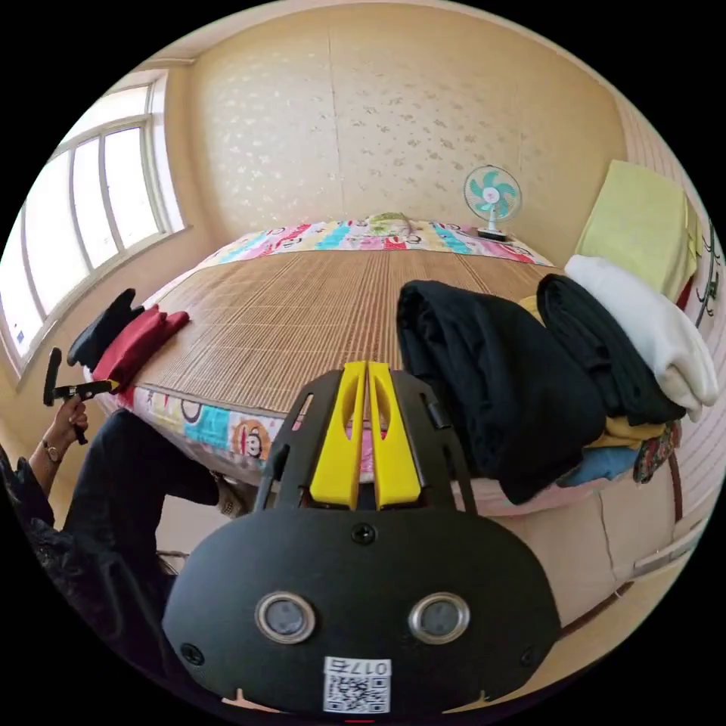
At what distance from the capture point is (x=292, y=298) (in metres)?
0.555

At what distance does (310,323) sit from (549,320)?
0.495 meters

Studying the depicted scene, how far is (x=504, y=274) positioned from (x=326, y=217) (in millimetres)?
1429

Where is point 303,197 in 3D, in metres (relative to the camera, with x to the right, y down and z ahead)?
(-0.464, -1.380, 1.322)

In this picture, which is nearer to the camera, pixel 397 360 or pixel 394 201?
pixel 397 360

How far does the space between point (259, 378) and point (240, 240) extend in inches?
67.89

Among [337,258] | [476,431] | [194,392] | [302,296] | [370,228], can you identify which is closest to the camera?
[476,431]

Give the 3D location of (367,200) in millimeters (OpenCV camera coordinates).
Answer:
(38, -1294, 1311)

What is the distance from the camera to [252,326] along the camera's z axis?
46.8cm

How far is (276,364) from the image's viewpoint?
37.1 centimetres

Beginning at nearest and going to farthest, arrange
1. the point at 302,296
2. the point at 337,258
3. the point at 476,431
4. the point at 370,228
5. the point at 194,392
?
the point at 476,431
the point at 194,392
the point at 302,296
the point at 337,258
the point at 370,228

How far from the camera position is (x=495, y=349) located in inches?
7.96

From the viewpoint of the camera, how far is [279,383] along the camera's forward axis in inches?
13.31

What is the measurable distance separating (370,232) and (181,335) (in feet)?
3.708

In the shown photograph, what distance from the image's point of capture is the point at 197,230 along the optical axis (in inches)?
53.72

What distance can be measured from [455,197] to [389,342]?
1585 millimetres

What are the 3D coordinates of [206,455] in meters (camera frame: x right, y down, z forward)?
(-0.291, 0.157, 0.316)

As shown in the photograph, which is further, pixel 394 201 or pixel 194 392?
pixel 394 201

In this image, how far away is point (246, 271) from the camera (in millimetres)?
786

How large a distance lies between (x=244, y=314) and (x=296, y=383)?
32.9cm

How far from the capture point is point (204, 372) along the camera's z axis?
364 mm

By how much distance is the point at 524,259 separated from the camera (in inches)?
32.46

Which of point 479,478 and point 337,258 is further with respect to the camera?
point 337,258
